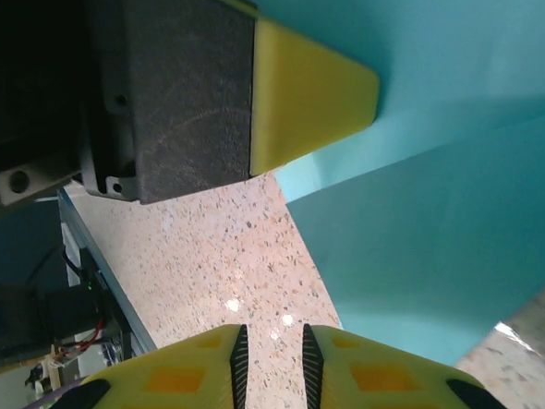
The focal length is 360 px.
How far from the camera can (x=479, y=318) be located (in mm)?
98

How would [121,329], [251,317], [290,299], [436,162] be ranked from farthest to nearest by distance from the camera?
[121,329] > [251,317] > [290,299] > [436,162]

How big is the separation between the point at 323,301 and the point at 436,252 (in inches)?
2.17

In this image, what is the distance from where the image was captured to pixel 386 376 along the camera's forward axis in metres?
0.069

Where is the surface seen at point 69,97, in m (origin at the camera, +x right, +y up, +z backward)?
(-0.055, 0.029, -0.096)

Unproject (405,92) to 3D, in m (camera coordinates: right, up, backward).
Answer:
(0.038, 0.032, -0.105)

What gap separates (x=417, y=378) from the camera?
62 millimetres

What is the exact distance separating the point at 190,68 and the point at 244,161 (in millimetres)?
24

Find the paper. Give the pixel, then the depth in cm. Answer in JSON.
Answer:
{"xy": [435, 213], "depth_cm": 10.3}

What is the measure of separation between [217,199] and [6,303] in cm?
34.1

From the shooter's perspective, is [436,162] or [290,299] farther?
[290,299]

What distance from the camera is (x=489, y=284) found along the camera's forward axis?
94 millimetres

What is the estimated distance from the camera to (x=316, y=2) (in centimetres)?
12.5

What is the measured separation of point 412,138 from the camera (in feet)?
0.344

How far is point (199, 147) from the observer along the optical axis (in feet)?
0.291

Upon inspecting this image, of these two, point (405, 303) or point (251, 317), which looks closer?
point (405, 303)

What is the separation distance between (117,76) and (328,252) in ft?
0.304

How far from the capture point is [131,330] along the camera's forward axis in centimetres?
41.1
